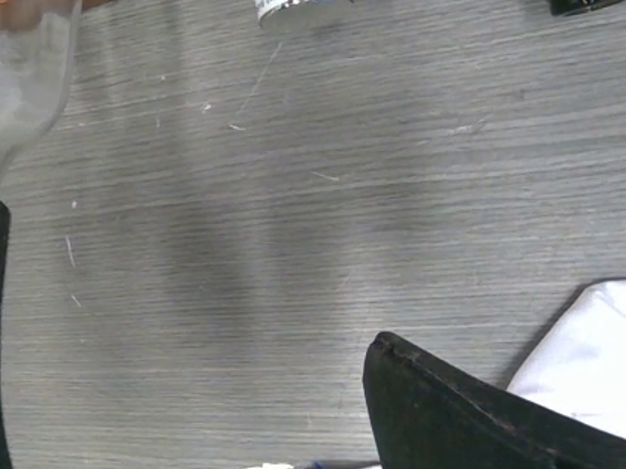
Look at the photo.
[INFO] the surface at column 117, row 399 observed depth (meters): 0.327
[INFO] real distance the surface at column 423, row 266 to the surface at column 274, row 72 (meters): 0.110
[INFO] depth at the surface at column 274, row 72 (meters): 0.302
[INFO] viewer distance to the surface at column 581, row 283 (meters): 0.285
[INFO] depth at the surface at column 483, row 126 (meters): 0.288
